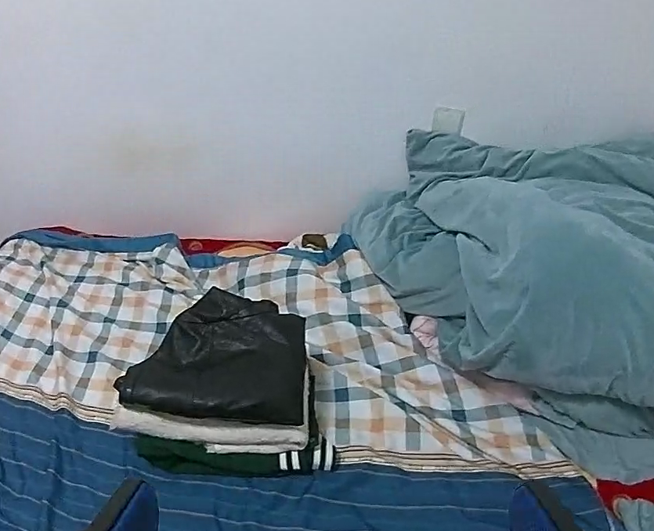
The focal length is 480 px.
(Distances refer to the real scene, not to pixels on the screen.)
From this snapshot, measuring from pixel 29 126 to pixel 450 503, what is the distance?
4.607 ft

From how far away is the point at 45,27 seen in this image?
1.013 meters

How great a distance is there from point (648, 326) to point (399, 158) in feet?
2.452

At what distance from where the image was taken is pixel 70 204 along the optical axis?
129.9 cm

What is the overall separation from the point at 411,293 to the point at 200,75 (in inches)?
28.85

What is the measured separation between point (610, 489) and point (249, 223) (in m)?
1.104

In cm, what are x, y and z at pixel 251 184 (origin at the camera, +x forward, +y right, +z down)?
(127.6, -19.8, -22.0)

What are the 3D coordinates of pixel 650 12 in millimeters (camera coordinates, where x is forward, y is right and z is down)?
(935, 823, -717)

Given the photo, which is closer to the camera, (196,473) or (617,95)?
(196,473)

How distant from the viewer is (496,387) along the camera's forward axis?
889mm

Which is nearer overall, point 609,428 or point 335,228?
point 609,428

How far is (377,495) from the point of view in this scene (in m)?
0.731

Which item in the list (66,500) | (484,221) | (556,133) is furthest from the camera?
(556,133)

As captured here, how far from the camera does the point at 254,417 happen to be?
2.313 ft

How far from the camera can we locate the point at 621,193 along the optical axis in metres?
0.905

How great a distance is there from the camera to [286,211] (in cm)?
131.9

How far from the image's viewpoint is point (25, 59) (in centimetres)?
105.3

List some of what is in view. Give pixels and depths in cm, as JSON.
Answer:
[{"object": "crumpled teal duvet", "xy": [571, 298], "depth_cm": 72.4}]
